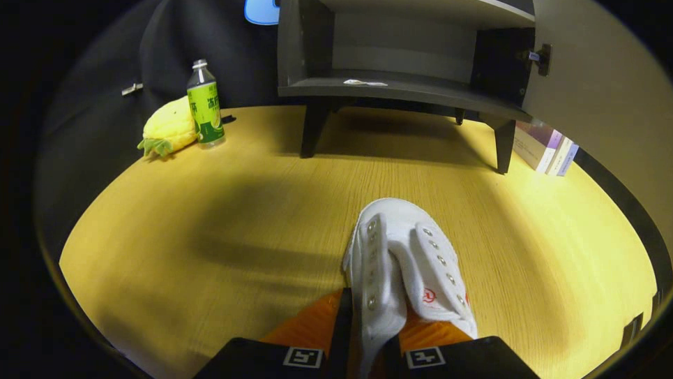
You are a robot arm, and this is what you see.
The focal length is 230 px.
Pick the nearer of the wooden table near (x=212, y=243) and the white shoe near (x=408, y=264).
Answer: The white shoe.
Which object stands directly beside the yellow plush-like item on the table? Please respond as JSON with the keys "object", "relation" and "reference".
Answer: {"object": "bottle", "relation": "next to", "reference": "yellow plush-like item"}
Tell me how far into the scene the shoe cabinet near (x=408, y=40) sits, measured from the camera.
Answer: 39.6 cm.
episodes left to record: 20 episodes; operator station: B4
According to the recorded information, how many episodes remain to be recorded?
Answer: 20 episodes
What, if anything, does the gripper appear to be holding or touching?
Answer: A white shoe
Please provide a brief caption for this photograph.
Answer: Gripper with a white shoe facing an open cabinet
